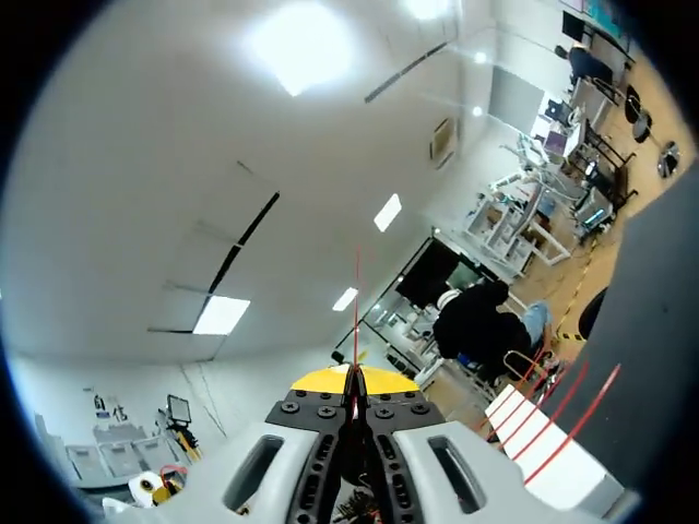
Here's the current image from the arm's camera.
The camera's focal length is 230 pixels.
> How far is pixel x=488, y=230 from where the picture was taken? Reply in plain English.
Measured from the camera, pixel x=488, y=230 is 12.8ft away.
> Estimate depth: pixel x=244, y=165. Reply in plain English.
Pixel x=244, y=165 sits 4.8ft from the camera.
> What distance separates pixel x=508, y=214 from the camera? Reply in plain English.
Looking through the camera, pixel x=508, y=214 is about 12.3ft away.
> Can you tell if pixel x=251, y=346 is closer to the camera than pixel x=494, y=203?
yes
